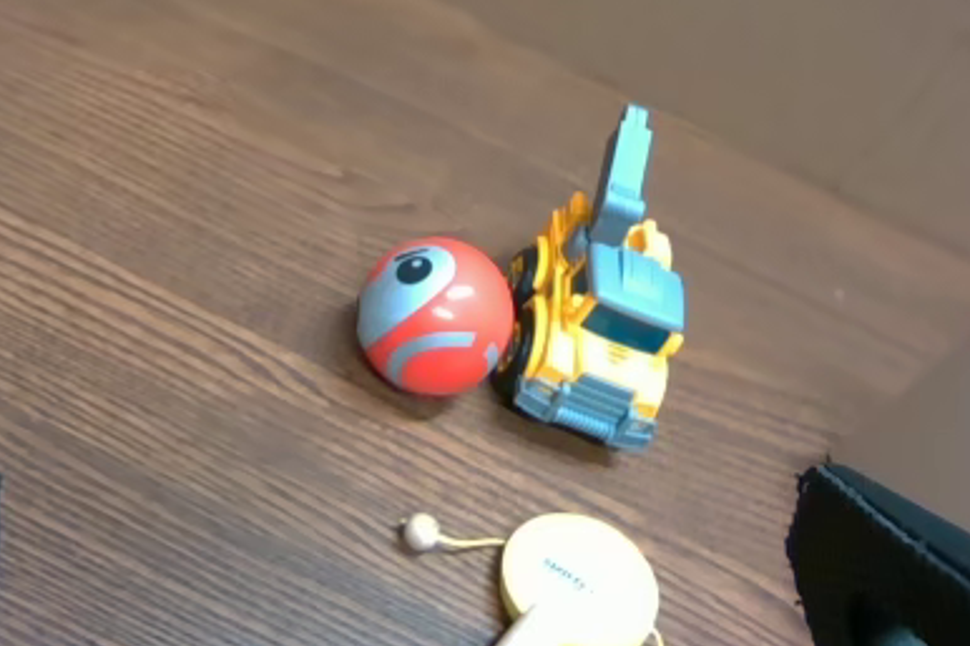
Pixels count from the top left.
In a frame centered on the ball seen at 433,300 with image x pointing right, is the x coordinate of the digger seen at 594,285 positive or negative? positive
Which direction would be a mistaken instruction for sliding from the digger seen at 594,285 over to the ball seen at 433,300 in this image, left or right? right
